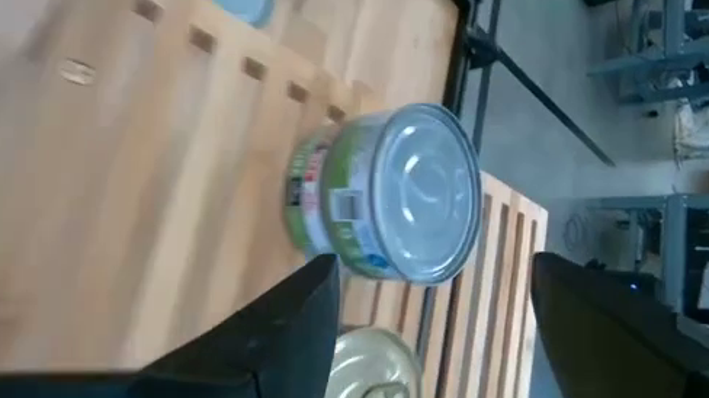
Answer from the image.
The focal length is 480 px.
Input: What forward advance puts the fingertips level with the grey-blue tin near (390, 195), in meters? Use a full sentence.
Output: For the fingertips to be even with the grey-blue tin near (390, 195), the arm must advance 0.096 m.
